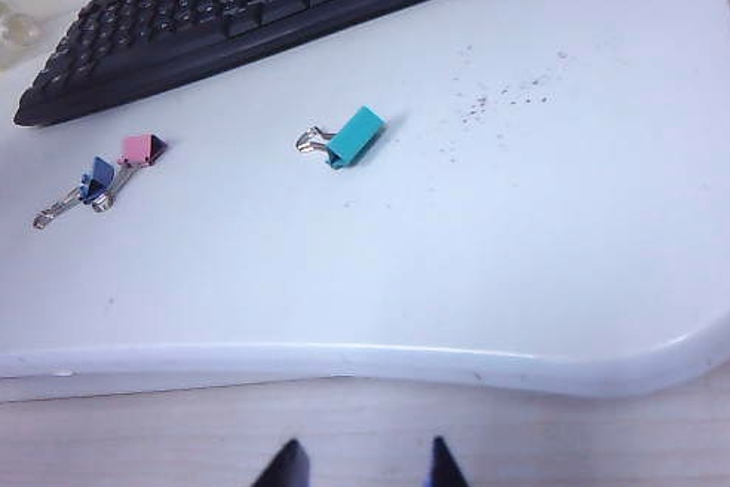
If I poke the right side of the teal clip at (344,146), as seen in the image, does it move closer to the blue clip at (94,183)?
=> Yes
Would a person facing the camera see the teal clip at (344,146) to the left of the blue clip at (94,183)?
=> Yes
